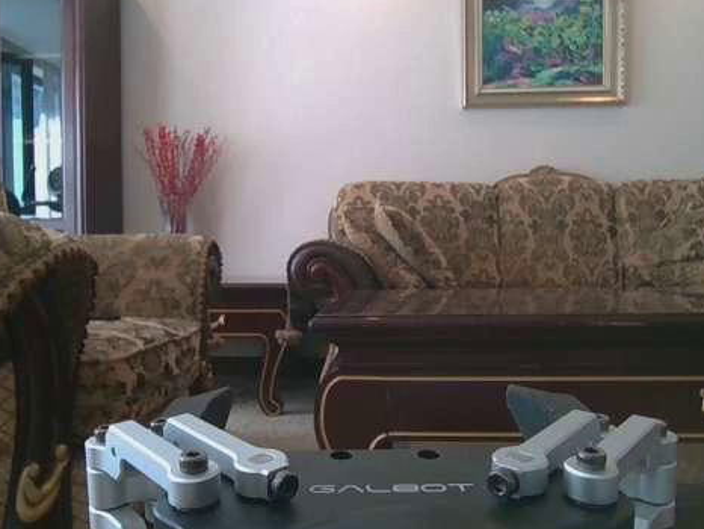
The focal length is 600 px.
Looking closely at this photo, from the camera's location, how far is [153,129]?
9.407 ft

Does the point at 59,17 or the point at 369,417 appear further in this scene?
the point at 59,17

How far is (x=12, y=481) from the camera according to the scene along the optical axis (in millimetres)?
817

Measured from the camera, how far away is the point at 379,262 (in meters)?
2.251

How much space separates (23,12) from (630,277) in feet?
9.879

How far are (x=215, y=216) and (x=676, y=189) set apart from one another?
2199 mm

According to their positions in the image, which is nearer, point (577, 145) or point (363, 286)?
point (363, 286)

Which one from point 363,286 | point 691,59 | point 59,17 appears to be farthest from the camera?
point 691,59

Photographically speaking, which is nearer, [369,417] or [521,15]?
[369,417]

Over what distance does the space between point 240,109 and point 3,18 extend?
1165 millimetres

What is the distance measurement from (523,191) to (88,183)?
2.020 m

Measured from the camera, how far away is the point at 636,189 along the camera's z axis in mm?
2709

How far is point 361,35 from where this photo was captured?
3.046m

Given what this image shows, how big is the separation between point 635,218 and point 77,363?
7.984 ft

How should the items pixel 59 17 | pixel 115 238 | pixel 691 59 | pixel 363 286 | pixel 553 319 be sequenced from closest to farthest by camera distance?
pixel 553 319 → pixel 115 238 → pixel 363 286 → pixel 59 17 → pixel 691 59

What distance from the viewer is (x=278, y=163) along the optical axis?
120.94 inches

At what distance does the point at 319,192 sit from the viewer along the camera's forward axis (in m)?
3.061

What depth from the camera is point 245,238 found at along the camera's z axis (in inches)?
121.33

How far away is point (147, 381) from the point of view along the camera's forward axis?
1.138 metres

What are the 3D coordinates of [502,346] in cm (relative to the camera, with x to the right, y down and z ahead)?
(23.7, 13.0, 94.5)

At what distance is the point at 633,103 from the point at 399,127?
3.836ft

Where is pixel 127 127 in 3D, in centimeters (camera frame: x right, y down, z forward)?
(-118.5, -72.2, 310.8)

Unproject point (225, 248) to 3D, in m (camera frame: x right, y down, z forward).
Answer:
(-0.645, -0.081, 3.033)
